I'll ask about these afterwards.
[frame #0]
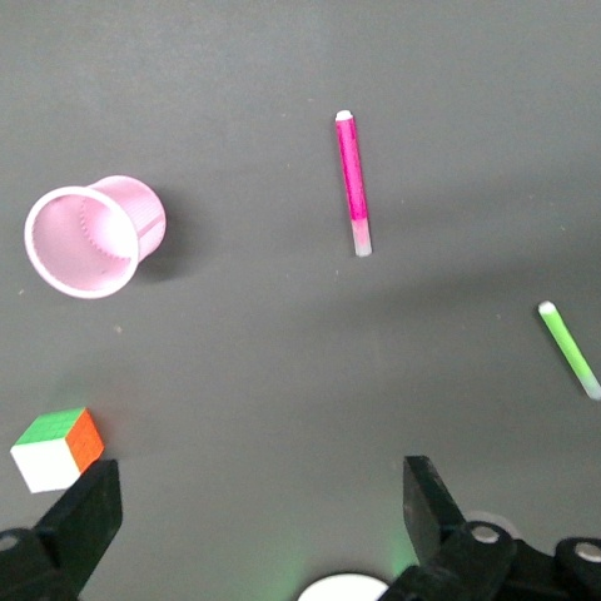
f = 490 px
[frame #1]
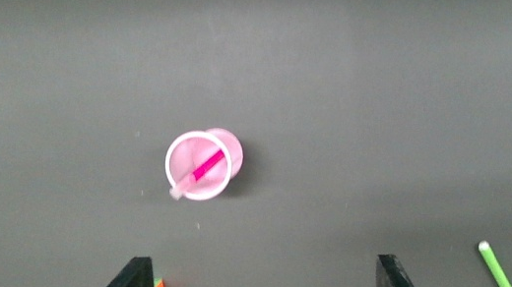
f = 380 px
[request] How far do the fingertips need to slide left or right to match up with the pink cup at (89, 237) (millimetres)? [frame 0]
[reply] Left: 187 mm
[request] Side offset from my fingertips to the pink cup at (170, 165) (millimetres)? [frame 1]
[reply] Left: 150 mm
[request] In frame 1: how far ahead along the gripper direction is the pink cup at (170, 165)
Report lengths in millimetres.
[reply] 346 mm
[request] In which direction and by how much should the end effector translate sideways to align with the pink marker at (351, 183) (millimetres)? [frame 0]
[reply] Right: 62 mm
